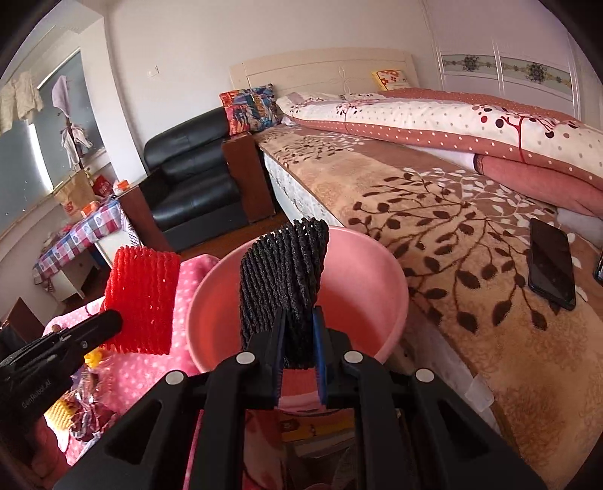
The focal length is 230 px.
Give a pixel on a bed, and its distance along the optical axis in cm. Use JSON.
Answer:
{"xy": [433, 226], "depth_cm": 26.6}

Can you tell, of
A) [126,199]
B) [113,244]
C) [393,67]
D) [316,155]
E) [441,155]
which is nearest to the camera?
[441,155]

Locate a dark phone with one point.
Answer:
(552, 260)

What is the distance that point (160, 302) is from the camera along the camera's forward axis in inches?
5.76

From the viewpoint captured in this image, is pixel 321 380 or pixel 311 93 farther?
pixel 311 93

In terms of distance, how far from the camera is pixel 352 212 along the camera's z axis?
1.228 ft

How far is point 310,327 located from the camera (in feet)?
0.384

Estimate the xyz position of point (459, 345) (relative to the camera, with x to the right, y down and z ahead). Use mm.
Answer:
(153, 85, 171)

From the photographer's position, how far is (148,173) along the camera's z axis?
156.2 centimetres

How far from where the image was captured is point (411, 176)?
374 mm

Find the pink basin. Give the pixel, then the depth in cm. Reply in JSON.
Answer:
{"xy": [358, 287], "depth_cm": 29.7}

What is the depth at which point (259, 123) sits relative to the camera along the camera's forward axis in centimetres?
144.7

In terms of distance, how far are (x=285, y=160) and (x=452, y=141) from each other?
1.713ft

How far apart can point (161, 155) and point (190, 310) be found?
1746mm

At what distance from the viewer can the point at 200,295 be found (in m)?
0.246

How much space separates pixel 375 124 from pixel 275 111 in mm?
1221

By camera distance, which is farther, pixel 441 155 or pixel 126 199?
pixel 126 199

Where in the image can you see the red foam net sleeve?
(141, 298)

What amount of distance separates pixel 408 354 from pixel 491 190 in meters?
0.311

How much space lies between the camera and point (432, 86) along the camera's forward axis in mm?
1732

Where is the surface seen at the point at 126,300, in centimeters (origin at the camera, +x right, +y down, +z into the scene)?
(-12.7, 3.3, 13.4)

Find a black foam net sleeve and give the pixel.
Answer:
(283, 271)
